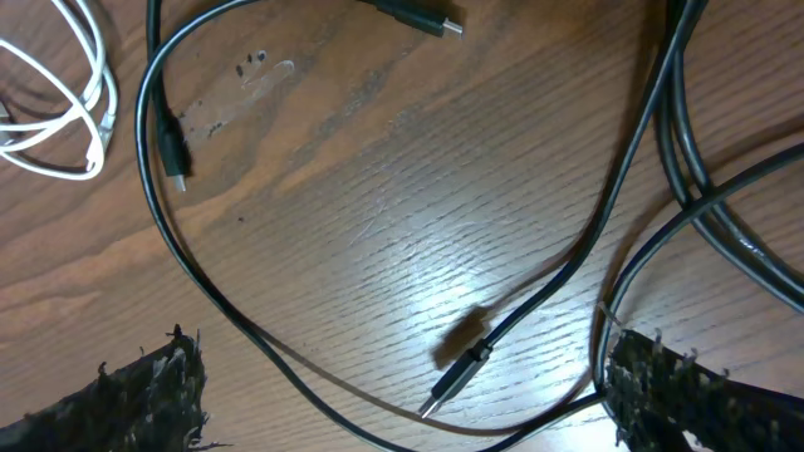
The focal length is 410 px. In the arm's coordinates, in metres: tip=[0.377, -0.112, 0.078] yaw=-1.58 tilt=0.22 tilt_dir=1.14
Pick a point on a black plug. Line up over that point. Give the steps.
Black plug: at (465, 368)
Going straight down, the gripper lands at: (440, 238)
Offset right in the picture ≈ 0.015 m
Offset up in the picture ≈ -0.056 m
Picture right, in the arm's axes = (cos(yaw), sin(yaw)) = (cos(-1.58), sin(-1.58)) = (-0.009, -1.000)
Picture up, in the arm's axes = (-sin(yaw), cos(yaw)) = (1.000, -0.009)
Move = offset right · picture right + offset up · picture up = 0.015 · (-0.009, -1.000) + (-0.056) · (1.000, -0.009) = (-0.056, -0.014) m
New position = tip + move = (0.377, -0.112) + (-0.056, -0.014) = (0.321, -0.126) m
Distance to move = √((-0.056)² + (-0.014)²) = 0.058 m
Lined up to begin with (within 0.02 m)? 0.058 ≥ 0.02, so no
